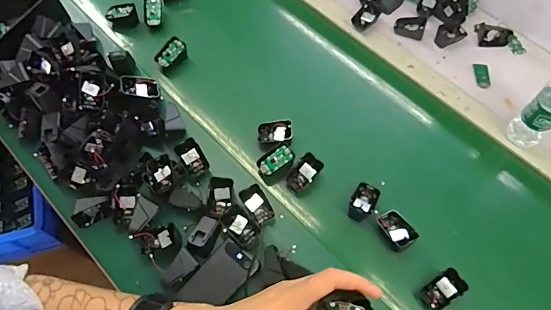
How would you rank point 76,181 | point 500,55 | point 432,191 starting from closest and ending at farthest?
1. point 76,181
2. point 432,191
3. point 500,55

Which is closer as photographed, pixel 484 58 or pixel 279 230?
pixel 279 230

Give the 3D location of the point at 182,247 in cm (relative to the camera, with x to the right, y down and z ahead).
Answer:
(-15.4, 15.4, 68.3)

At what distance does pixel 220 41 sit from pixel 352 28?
0.306m

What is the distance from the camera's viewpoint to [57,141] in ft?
2.516

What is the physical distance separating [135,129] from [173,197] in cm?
16.5

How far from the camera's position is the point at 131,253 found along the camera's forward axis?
0.700 metres

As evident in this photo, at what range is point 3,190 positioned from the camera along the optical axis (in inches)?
42.68

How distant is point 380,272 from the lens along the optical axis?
27.21 inches

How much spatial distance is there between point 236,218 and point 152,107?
0.920 feet

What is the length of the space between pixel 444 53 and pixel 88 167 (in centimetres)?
78.3

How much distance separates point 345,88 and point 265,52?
20.3 cm

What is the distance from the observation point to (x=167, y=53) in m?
0.886

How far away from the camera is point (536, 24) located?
0.961 m

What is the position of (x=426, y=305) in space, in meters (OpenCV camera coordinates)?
(0.248, 0.248, 0.674)

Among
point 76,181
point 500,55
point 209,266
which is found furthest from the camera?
point 500,55

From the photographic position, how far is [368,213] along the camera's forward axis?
2.378ft

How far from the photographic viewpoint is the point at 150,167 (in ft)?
2.401

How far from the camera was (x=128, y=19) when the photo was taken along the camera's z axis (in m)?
0.945

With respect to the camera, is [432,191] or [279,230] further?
[432,191]

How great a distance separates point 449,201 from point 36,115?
2.730 ft

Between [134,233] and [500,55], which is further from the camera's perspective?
[500,55]

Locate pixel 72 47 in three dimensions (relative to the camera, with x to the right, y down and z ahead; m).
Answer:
(-0.400, -0.210, 0.814)
